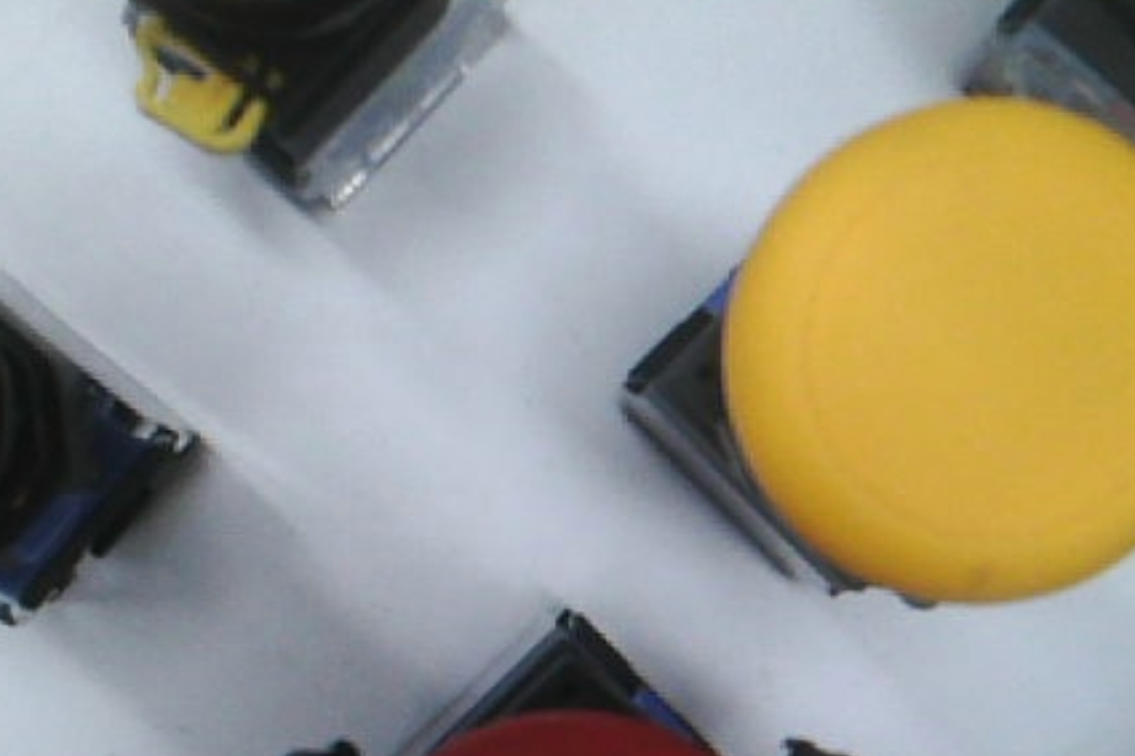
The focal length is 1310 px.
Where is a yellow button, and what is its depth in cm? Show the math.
Position in the image: (981, 321)
Edges: (978, 100), (978, 599)
Span in pixels = 599 - 100 = 499 px
Actual span ≈ 3.8 cm
Distance = focal length * actual span / span in pixels = 1310 * 3.8 / 499 = 10.0 cm
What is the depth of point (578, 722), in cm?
10.5
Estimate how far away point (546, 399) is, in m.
0.173
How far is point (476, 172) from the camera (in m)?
0.172
